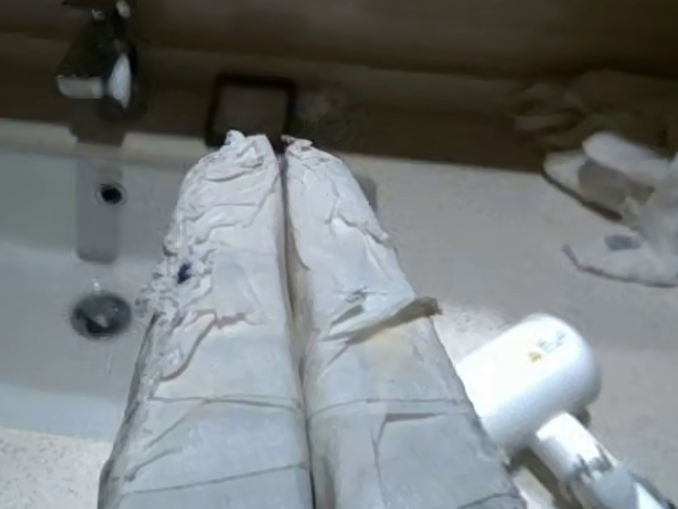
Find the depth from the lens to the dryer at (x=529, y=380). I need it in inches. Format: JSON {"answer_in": 22.2}
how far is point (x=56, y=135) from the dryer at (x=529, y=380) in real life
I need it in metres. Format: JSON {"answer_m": 0.455}
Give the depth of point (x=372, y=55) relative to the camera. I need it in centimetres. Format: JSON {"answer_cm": 79.9}
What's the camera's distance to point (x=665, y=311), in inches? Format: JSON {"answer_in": 27.7}
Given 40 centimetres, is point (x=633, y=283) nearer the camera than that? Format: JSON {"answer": false}
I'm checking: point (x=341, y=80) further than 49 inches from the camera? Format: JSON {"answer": false}
